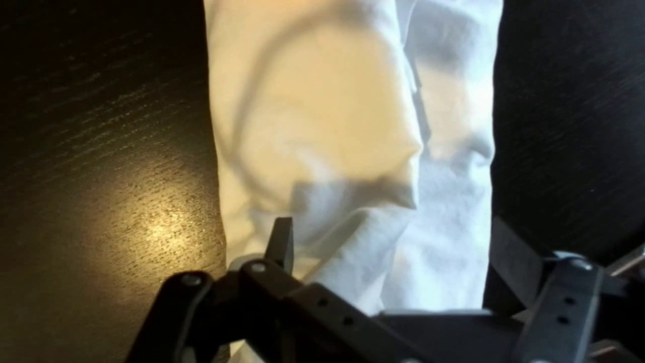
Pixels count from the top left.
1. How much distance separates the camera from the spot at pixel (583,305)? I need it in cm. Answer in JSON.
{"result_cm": 8.9}
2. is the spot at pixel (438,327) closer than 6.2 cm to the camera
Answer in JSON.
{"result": false}
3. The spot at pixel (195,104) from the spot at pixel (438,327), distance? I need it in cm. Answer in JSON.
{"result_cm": 18.6}
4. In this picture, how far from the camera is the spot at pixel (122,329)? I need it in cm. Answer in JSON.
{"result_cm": 23.7}
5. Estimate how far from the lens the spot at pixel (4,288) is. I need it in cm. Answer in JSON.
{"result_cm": 23.1}
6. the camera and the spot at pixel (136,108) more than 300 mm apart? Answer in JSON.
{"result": false}
